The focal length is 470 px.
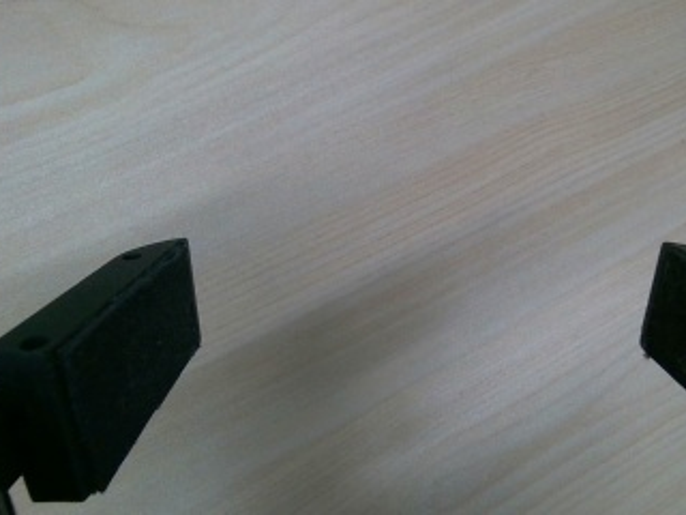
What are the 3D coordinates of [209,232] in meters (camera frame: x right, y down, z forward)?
(-0.039, -0.007, 0.141)

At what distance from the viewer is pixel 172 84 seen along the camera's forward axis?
0.480 ft

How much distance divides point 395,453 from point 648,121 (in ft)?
0.484

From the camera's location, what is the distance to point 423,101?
153 mm

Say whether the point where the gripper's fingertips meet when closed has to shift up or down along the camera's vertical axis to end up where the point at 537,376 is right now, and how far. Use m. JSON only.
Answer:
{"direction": "down", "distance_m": 0.031}

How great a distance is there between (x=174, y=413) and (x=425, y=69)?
132 mm

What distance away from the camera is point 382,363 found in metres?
0.140

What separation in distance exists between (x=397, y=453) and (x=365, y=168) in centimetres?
8.8

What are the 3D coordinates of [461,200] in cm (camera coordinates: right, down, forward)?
(3.9, -1.9, 15.0)

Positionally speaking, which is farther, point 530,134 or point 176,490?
point 530,134

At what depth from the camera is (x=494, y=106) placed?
156 millimetres

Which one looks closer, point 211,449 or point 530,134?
point 211,449

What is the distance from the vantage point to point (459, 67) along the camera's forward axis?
0.156 meters

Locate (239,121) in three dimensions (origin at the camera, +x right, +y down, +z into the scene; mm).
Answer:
(-32, -42, 147)

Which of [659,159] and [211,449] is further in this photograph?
[659,159]

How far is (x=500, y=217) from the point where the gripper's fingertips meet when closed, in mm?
54

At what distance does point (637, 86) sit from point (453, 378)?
0.128 metres

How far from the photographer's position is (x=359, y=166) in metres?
0.148

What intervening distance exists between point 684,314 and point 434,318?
0.074m

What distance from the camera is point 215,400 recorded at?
0.135 metres

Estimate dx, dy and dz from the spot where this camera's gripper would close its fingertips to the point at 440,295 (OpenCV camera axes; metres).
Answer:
(0.010, 0.004, 0.033)

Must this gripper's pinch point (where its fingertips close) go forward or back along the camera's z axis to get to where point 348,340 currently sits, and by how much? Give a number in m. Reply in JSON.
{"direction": "forward", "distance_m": 0.028}

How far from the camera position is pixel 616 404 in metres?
0.145

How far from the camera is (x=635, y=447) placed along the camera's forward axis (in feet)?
0.471
